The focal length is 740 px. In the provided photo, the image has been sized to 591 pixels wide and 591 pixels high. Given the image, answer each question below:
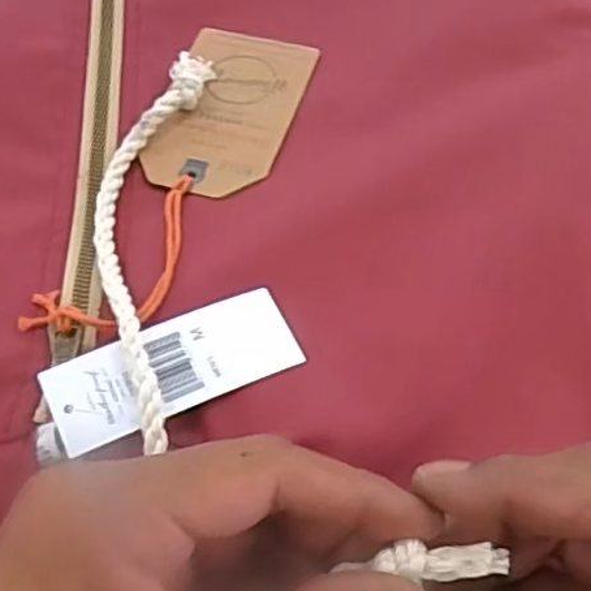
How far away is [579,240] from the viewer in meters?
0.254

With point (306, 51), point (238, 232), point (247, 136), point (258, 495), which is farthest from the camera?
point (306, 51)

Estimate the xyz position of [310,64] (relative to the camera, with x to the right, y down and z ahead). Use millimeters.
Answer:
(7, -105, 345)

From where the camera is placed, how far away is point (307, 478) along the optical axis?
0.165 m

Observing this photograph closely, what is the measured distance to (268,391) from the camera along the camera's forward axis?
24.4 cm

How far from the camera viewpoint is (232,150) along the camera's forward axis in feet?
1.028

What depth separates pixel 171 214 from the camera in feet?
0.947

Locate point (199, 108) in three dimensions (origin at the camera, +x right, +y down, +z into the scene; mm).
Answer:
(-42, -81, 327)

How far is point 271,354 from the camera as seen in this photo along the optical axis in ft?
0.824

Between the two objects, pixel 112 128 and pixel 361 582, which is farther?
pixel 112 128

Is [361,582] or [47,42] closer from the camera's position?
[361,582]

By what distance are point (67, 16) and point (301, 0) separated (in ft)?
0.363

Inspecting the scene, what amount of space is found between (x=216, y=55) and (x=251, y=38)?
21 millimetres

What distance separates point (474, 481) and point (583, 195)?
134 millimetres

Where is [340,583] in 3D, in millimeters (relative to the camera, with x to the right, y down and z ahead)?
(10, 64, 162)

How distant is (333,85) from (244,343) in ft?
0.458

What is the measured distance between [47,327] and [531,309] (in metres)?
0.164

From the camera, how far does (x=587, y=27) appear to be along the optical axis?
326mm

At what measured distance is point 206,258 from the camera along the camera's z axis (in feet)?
0.903

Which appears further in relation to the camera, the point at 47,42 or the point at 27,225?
the point at 47,42

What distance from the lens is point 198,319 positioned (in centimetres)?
25.5

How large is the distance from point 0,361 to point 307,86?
179mm

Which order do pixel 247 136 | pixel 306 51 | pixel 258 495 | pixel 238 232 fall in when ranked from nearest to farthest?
1. pixel 258 495
2. pixel 238 232
3. pixel 247 136
4. pixel 306 51
